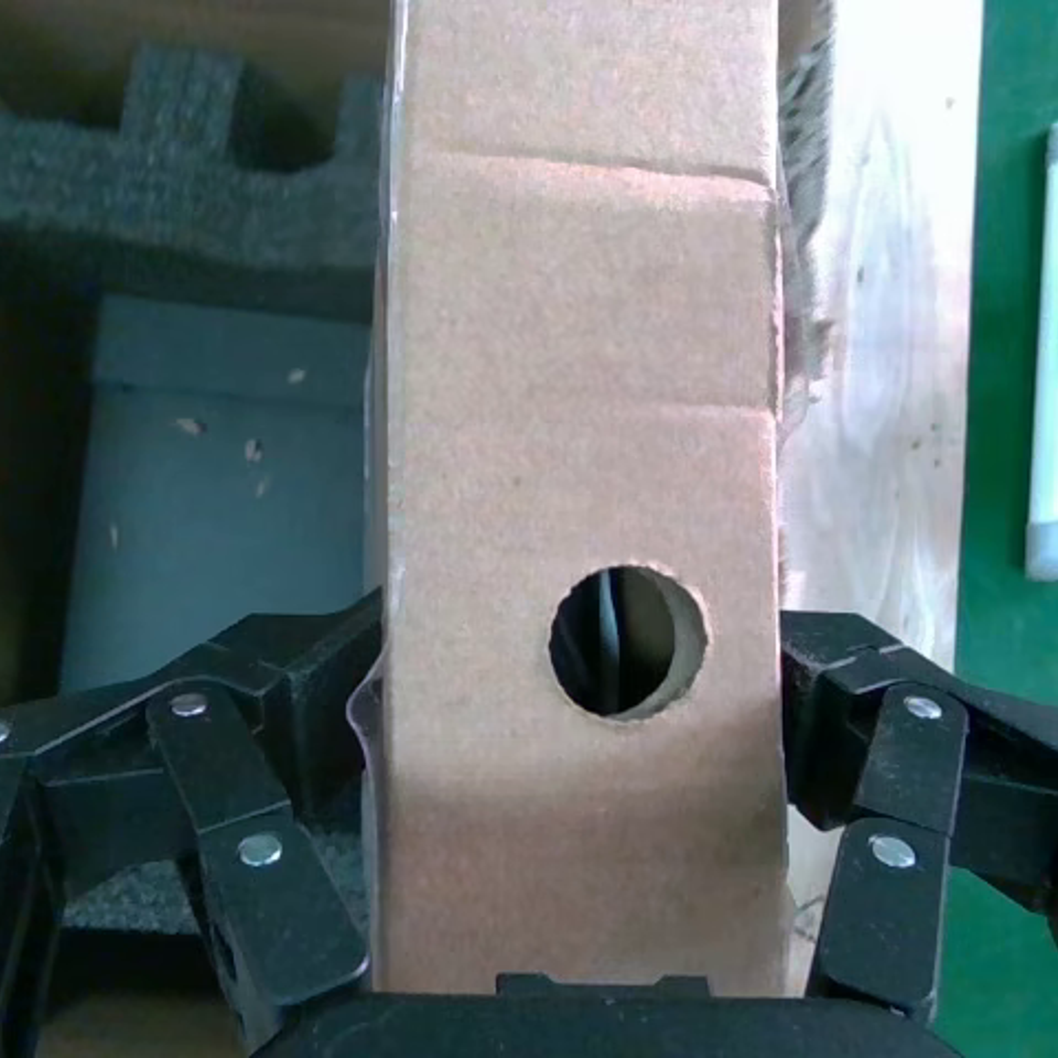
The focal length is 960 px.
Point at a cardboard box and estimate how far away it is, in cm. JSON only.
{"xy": [580, 832], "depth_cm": 11.5}
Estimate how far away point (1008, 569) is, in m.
1.178
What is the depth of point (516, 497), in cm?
11.6
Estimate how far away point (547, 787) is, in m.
0.115
